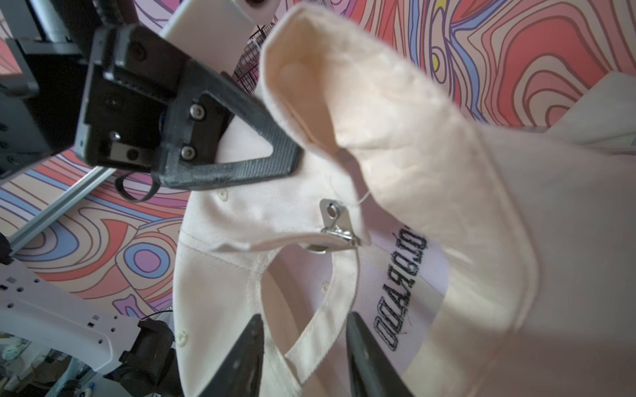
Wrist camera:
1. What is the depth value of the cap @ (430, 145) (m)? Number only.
0.055
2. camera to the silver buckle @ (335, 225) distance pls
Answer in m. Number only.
0.104
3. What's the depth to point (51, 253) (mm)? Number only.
543
